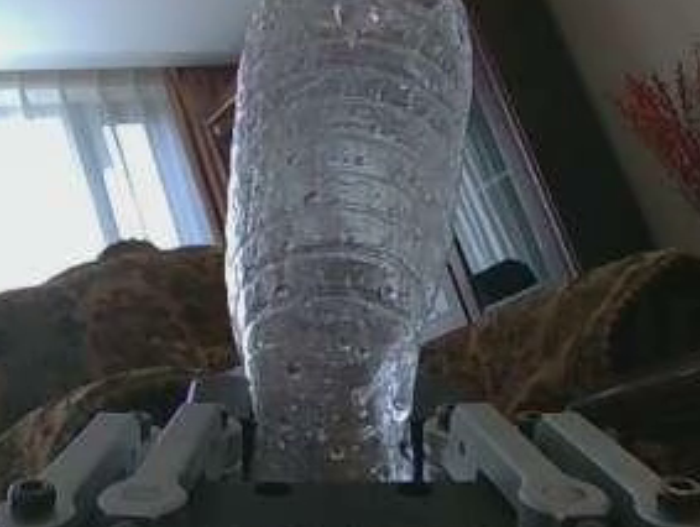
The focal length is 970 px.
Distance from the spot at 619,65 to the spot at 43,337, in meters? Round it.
around 2.21 m
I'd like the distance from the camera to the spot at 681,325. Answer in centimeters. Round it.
around 155 cm
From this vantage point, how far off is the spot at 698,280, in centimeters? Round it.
around 159 cm
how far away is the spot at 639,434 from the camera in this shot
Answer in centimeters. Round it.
around 73 cm
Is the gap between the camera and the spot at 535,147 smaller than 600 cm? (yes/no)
yes
